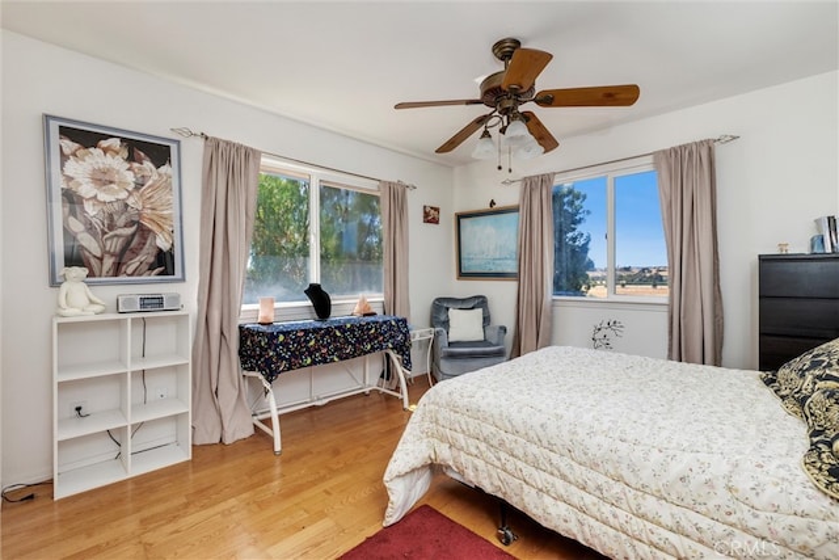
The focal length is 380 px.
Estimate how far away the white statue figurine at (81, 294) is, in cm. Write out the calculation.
Edge pixels: (78, 266), (78, 316)
Actual size ~ 28.7 cm
Size in the image = 316 - 266 = 50 px
Distance from the camera = focal length * actual size / size in the image = 380 * 28.7 / 50 = 218.1 cm
